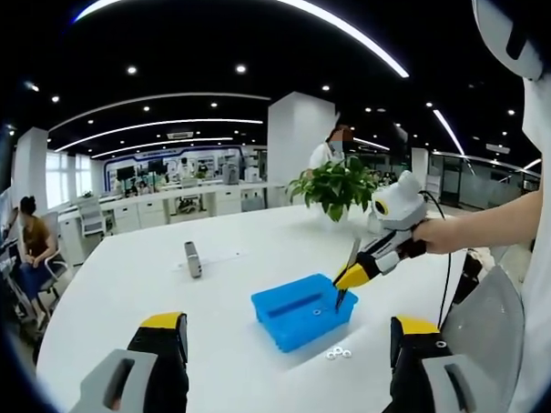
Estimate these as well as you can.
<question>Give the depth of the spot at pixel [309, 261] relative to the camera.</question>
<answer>559mm.</answer>
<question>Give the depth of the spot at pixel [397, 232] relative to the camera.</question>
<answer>240mm.</answer>
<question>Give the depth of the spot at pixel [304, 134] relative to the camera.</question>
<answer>3074mm.</answer>
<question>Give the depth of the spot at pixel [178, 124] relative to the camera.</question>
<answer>4452mm.</answer>
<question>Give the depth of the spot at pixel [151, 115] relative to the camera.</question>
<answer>3495mm.</answer>
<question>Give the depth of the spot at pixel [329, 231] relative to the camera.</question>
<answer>818mm.</answer>
